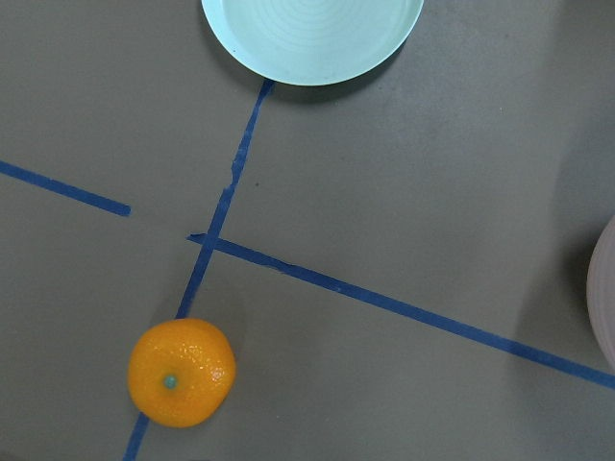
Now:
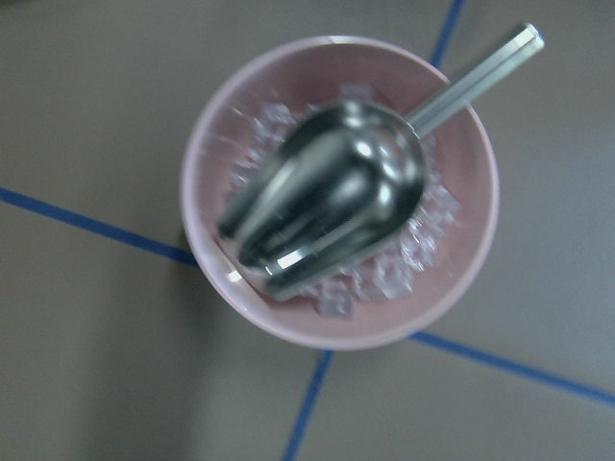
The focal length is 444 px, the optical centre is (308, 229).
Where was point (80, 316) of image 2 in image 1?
[427, 411]
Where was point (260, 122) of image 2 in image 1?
out of view
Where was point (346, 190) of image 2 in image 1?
out of view
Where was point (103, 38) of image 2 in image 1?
[436, 131]
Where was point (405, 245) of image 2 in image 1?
out of view
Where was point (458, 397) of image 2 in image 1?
out of view
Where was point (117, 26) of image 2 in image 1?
[449, 118]
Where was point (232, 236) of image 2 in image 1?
out of view
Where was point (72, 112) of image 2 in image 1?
[410, 206]
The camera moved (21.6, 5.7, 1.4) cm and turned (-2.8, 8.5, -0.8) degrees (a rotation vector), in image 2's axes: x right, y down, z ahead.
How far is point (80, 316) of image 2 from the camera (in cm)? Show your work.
Match in image 1: (427, 411)
Lens distortion: small
With the camera's turn undone = (427, 411) rotated by (2.8, -8.5, 0.8) degrees = (355, 383)
Shift in x = 355 - 80 = 275 px
Pixels from centre = 355 - 308 = 47 px
Depth = (focal length * move right - pixels from centre * move ahead) / shift = (444 * 21.6 - 47 * 1.4) / 275 = (9590.4 - 65.8) / 275 = 9524.6 / 275 = 34.6 cm
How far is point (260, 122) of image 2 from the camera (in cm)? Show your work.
Match in image 1: out of view, so can't triangulate
Depth by eye: about 32.0 cm
